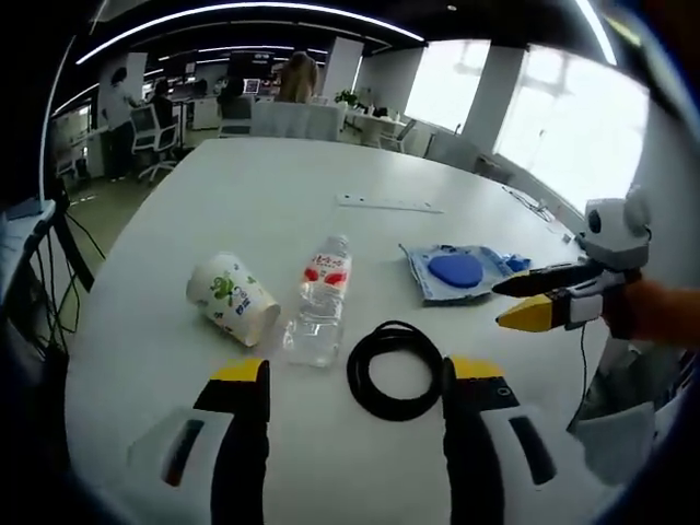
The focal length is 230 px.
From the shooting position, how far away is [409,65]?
349.5cm

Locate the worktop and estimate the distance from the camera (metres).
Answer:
(273, 208), 0.413 metres

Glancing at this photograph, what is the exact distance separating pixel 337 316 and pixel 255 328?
7.8 centimetres

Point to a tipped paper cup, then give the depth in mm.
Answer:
[232, 298], 182 mm

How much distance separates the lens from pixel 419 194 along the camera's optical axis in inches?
25.69

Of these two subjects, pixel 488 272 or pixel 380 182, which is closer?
pixel 488 272

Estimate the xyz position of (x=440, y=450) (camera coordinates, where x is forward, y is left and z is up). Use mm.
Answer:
(158, -83, -188)

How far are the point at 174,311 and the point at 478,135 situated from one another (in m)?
3.387

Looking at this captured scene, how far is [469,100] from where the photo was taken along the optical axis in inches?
97.88

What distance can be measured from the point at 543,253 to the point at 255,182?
3.007 ft

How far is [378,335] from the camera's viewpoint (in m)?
0.252

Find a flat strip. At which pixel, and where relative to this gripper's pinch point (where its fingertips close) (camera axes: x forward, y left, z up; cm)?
(388, 203), offset (41.2, -8.0, 18.5)

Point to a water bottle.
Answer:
[319,301]

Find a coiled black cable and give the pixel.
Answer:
[396,370]

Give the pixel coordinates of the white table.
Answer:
(284,181)

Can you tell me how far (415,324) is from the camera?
11.05 inches

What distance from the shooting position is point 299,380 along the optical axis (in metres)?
0.195

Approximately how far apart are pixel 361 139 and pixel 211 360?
4.870 metres

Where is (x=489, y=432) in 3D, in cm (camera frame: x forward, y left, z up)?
(4.6, -4.0, -5.2)

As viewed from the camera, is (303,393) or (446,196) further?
(446,196)

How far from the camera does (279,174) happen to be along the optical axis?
1.776ft

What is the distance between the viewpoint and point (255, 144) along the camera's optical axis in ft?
2.386

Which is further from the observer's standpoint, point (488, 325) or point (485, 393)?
point (488, 325)
